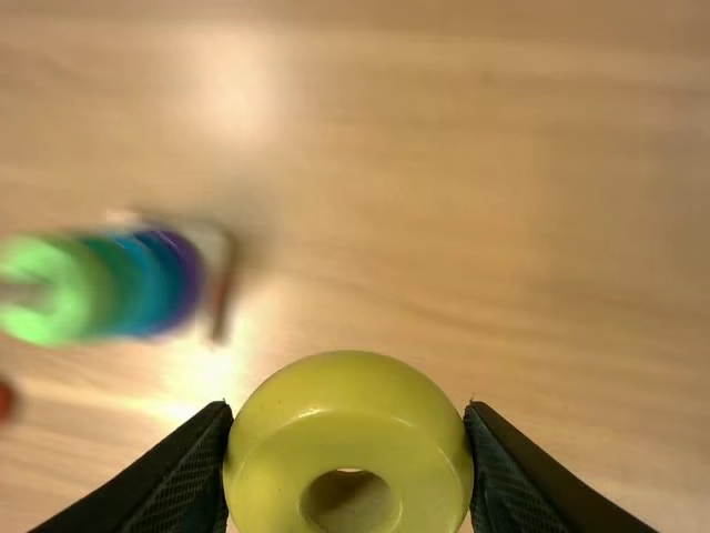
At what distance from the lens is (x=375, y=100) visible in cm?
29.2

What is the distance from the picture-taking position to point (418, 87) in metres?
0.288

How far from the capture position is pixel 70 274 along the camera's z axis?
0.644 feet

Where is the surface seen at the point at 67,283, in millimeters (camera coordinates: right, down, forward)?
(-129, 7, 196)

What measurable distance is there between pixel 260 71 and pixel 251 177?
0.074 m

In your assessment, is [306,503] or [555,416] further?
[555,416]

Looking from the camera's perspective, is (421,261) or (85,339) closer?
(85,339)

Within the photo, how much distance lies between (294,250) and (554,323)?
18.2 cm

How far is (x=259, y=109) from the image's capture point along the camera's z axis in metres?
0.303

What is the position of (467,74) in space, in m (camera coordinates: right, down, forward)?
(0.079, -0.128, 0.283)

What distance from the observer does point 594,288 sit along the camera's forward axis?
279 mm

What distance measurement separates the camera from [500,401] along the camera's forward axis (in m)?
0.289

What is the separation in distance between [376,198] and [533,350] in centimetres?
14.6

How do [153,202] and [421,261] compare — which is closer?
[421,261]

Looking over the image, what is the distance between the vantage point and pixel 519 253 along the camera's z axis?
11.18 inches

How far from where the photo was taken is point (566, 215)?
27.9cm

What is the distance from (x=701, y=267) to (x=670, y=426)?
0.105 metres

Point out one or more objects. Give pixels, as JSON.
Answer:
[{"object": "yellow ring", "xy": [346, 389]}]
